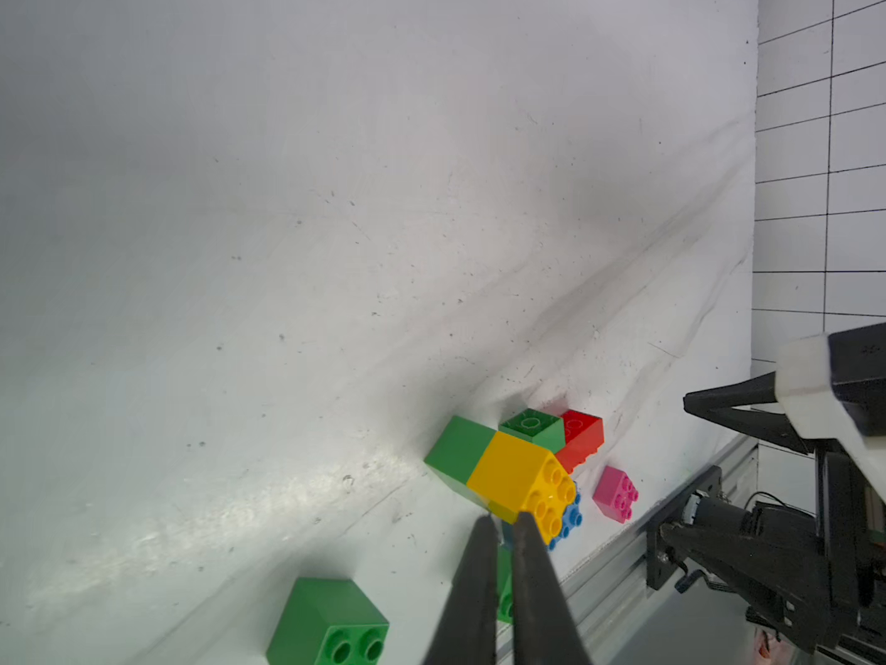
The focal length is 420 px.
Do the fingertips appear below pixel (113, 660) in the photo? no
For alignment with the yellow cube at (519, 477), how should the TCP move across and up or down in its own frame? right by 0.6 inches / down by 3.1 inches
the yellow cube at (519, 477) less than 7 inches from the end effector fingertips yes
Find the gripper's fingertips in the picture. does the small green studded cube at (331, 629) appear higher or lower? lower
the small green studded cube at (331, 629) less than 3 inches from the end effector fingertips yes
